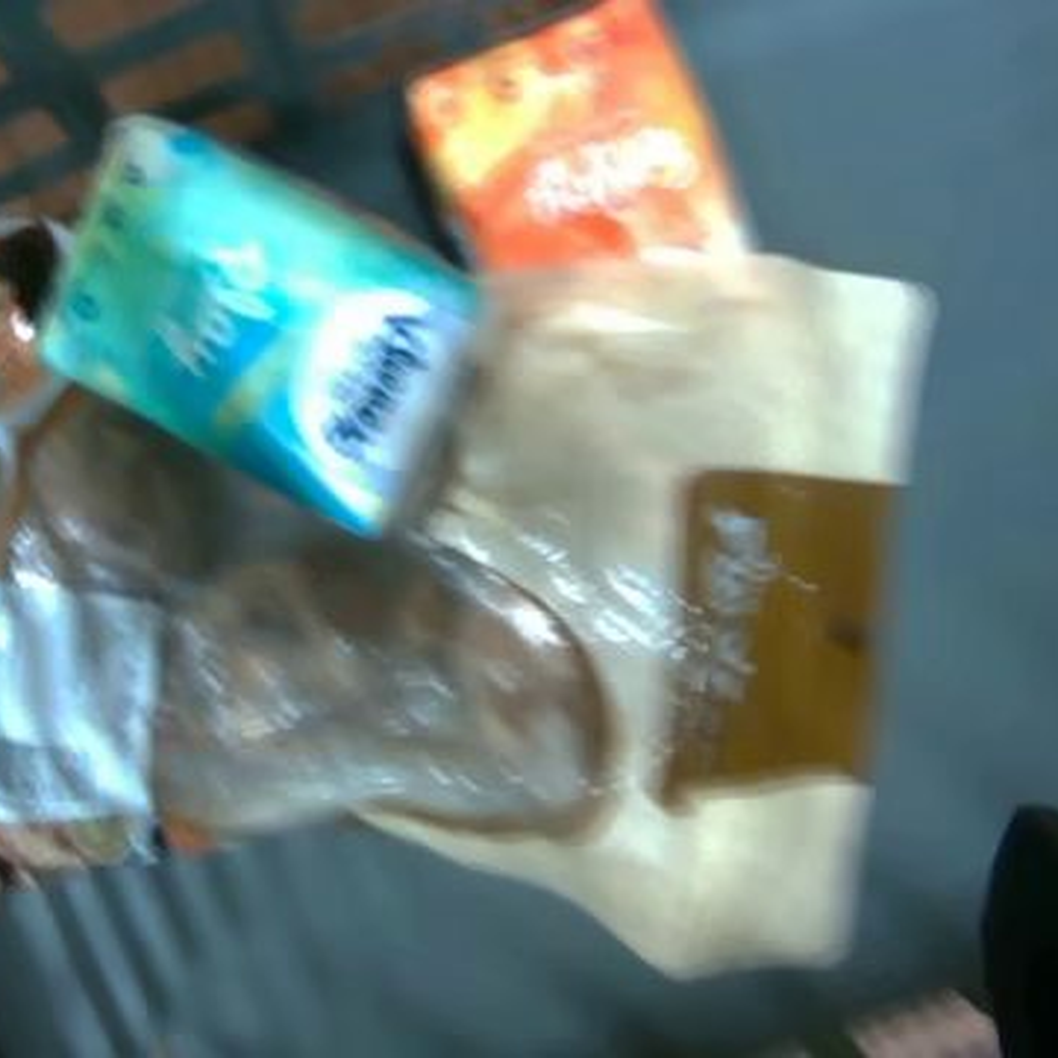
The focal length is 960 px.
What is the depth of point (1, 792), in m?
0.194
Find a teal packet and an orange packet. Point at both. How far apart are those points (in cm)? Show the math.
Teal packet: pixel (257, 321), depth ≈ 16.7 cm
Orange packet: pixel (568, 148), depth ≈ 19.0 cm
Offset in the image plane ≈ 7.0 cm
Depth offset = 19.0 − 16.7 = 2.3 cm
Straight-line distance = √(offset in the image plane² + depth offset²) = √(7.0² + 2.3²) = 7.4 cm
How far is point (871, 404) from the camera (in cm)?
20.9
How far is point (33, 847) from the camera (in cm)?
19.9
